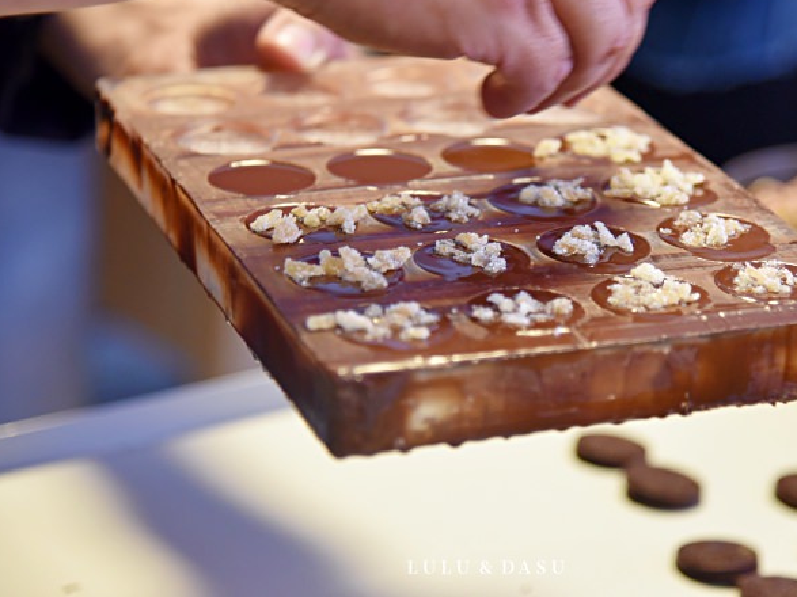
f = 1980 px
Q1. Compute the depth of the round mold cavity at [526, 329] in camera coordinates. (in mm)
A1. 506 mm

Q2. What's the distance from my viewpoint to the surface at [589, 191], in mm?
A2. 591 mm

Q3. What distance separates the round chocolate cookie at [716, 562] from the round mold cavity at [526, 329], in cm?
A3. 13.8 cm

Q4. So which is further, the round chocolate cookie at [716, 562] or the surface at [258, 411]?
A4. the surface at [258, 411]

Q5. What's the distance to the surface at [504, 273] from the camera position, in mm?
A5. 537 mm

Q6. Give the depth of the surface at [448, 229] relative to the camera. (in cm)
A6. 56.1 cm

